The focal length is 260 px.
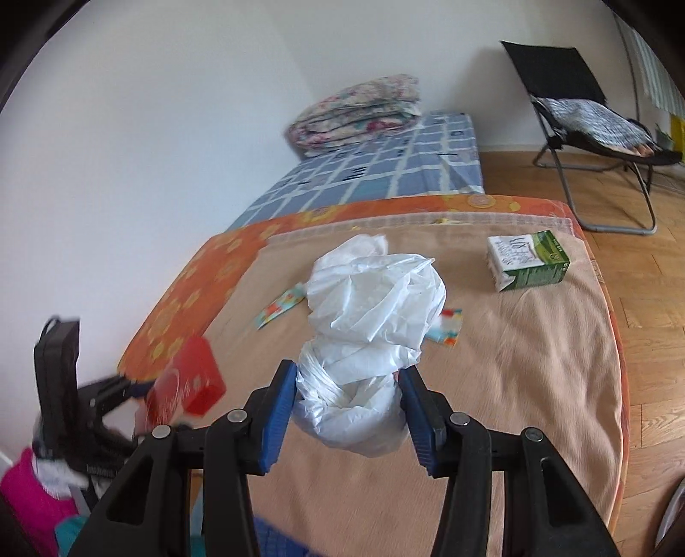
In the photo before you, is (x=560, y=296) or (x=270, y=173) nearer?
(x=560, y=296)

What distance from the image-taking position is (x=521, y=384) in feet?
0.716

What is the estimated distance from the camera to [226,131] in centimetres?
98.2

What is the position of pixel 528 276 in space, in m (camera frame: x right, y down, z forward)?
(0.226, -0.027, 0.268)

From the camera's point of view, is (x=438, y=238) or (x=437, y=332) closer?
(x=437, y=332)

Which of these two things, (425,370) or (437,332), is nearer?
(425,370)

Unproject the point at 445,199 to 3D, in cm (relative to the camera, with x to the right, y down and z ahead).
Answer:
(22.4, -22.0, 52.8)

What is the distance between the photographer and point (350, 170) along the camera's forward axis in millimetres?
941

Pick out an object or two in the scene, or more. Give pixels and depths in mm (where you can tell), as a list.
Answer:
- checked mattress [377, 171]: 834 mm
- folded quilt [355, 112]: 1129 mm
- crumpled white plastic bag [367, 334]: 111 mm
- black folding chair [558, 74]

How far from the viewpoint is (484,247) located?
356 mm

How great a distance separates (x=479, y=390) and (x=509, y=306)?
0.380 ft

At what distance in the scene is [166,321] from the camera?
646 mm

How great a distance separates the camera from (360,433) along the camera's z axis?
98 mm

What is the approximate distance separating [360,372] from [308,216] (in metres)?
0.648

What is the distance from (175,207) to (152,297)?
14.21 inches

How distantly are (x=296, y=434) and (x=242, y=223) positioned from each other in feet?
3.087

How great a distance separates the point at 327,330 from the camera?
12.1cm

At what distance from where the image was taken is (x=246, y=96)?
1.034 m
